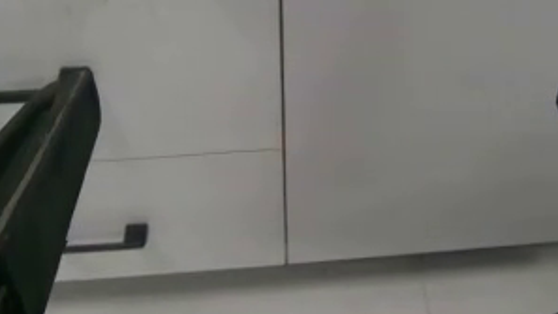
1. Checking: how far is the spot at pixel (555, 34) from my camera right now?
The spot at pixel (555, 34) is at a depth of 17.1 inches.
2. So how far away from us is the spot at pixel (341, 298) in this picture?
Relative to the camera, the spot at pixel (341, 298) sits at a depth of 31.0 inches.
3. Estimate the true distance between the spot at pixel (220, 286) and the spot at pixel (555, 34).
From the spot at pixel (220, 286) to the spot at pixel (555, 34) it is 20.5 inches.
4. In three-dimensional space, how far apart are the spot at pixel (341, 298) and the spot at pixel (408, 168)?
The spot at pixel (408, 168) lies at a distance from the spot at pixel (341, 298) of about 11.1 inches.
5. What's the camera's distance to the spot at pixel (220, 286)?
Looking through the camera, the spot at pixel (220, 286) is about 31.4 inches away.
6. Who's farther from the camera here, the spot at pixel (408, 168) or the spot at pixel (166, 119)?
Of the pair the spot at pixel (408, 168) and the spot at pixel (166, 119), the one farther out is the spot at pixel (408, 168).
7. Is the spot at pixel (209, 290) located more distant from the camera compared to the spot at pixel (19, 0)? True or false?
true
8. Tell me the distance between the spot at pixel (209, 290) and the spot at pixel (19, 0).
A string stretched from the spot at pixel (209, 290) to the spot at pixel (19, 0) would measure 19.7 inches.
